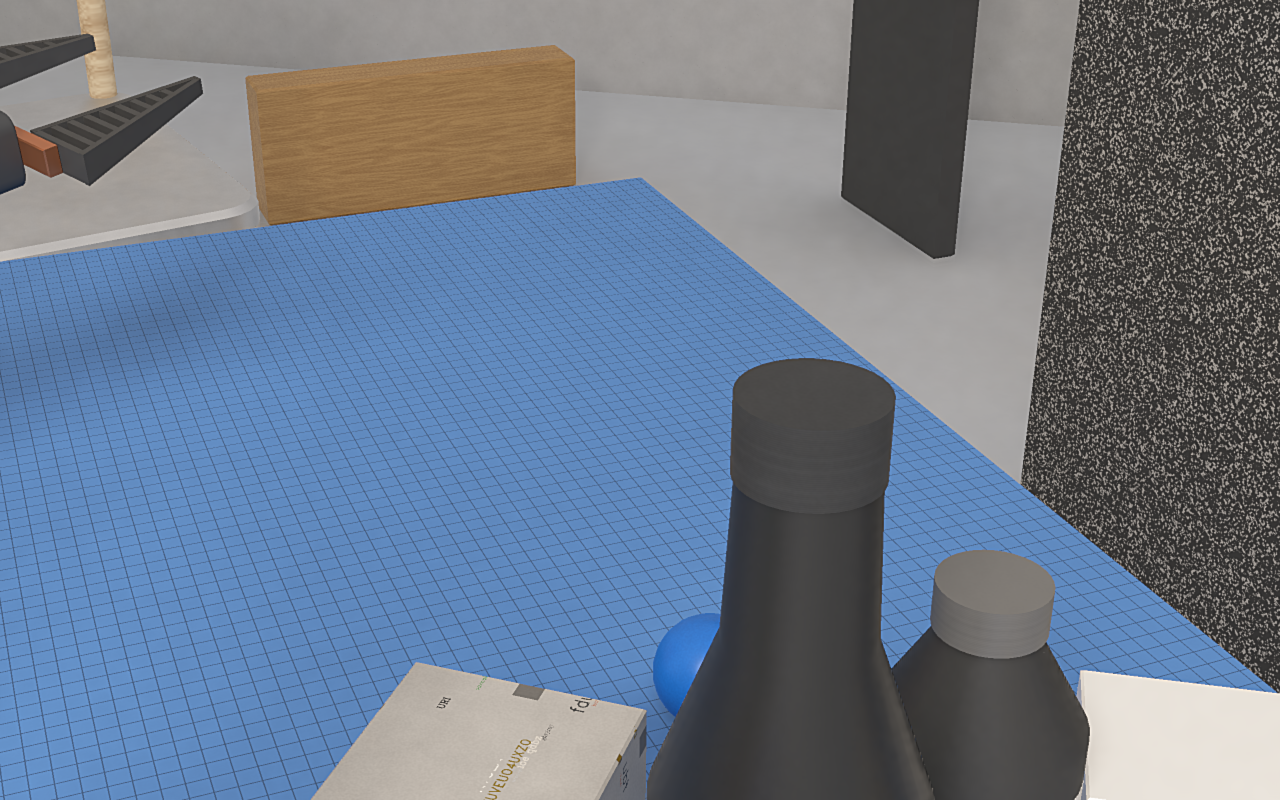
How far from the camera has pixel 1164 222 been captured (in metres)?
1.159

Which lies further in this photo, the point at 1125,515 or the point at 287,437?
the point at 1125,515

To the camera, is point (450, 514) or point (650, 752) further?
point (450, 514)

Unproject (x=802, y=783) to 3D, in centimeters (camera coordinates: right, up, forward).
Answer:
(3.1, -7.3, 33.1)

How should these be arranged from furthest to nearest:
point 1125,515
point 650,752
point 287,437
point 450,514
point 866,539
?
point 1125,515, point 287,437, point 450,514, point 650,752, point 866,539

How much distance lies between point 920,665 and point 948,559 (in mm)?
28

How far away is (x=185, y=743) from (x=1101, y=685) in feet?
1.002

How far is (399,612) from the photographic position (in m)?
0.665

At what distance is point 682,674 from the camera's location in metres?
0.581

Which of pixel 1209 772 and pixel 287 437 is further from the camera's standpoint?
pixel 287 437

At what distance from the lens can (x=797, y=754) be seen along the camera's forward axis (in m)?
0.330

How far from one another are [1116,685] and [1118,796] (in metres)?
0.052

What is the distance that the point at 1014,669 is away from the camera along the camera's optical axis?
1.409 ft

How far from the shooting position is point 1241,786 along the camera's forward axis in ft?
1.539

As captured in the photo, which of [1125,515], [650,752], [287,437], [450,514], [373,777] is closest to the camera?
[373,777]

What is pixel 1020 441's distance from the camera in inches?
83.40

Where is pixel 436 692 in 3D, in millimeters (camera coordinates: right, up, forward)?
(-60, -86, 505)

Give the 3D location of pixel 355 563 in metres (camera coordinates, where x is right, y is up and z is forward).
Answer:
(-0.115, -0.066, 0.696)

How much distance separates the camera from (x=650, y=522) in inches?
28.60

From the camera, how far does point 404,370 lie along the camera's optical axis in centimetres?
85.6

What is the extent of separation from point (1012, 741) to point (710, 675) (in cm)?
12.1

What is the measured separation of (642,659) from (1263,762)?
0.770ft

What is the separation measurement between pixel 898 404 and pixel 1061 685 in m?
0.394
